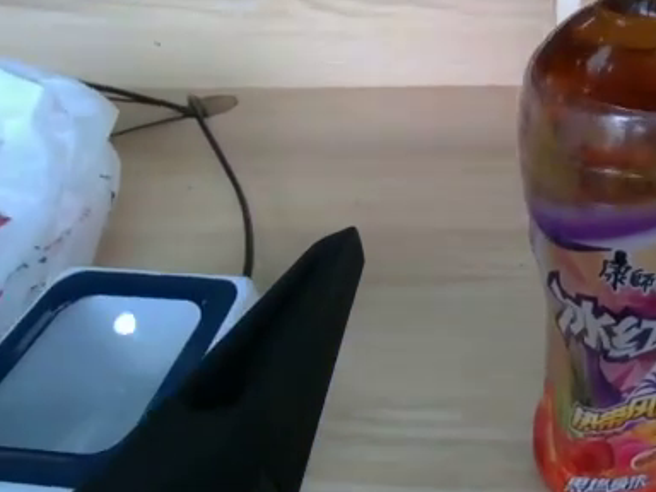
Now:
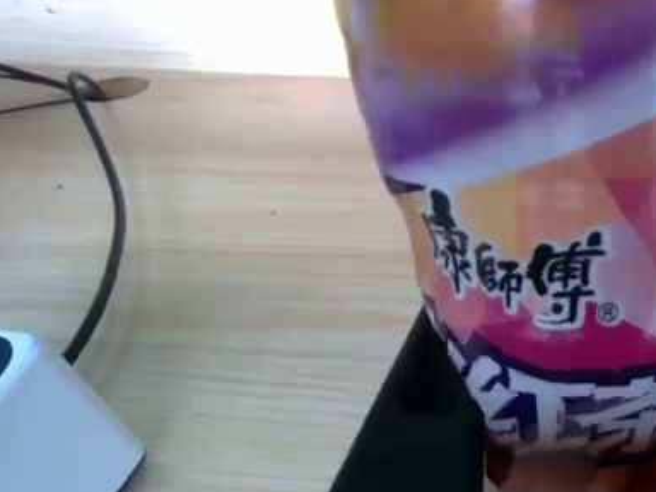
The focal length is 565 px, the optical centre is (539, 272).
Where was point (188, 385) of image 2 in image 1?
hidden
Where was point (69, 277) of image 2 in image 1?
[215, 255]
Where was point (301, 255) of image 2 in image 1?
[384, 234]
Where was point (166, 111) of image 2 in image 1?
[257, 123]
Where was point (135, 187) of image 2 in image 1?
[247, 185]
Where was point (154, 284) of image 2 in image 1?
[281, 258]
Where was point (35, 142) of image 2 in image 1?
[162, 153]
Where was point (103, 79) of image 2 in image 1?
[202, 98]
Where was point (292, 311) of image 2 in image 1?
[384, 275]
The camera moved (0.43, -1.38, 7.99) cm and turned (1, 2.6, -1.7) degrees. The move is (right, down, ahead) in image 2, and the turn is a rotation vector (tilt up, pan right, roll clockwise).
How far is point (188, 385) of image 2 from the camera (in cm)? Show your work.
Same point in image 1: hidden, so can't triangulate
Depth ~ 23.7 cm
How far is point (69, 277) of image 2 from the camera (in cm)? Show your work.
Same point in image 1: (215, 255)
Lens distortion: small
With the camera's turn undone = (215, 255) rotated by (-1, -2.6, 1.7) degrees = (181, 254)
Disparity in x = 181 - 69 = 112 px
Pixels from centre = 181 - 539 = -358 px
Depth = (focal length * move right - pixels from centre * move ahead) / disparity = (565 * 0.43 - (-358) * 7.99) / 112 = (242.95 - (-2860.42)) / 112 = 3103.37 / 112 = 27.7 cm
